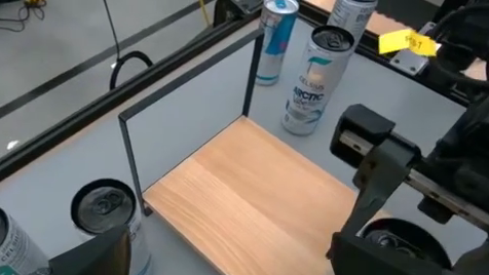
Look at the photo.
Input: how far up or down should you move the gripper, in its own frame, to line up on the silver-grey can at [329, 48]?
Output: Up by 7.4 centimetres.
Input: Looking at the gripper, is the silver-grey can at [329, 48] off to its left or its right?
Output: Right.
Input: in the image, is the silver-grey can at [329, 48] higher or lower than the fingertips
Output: Higher.
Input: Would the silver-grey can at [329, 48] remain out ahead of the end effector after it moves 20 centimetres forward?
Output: Yes.
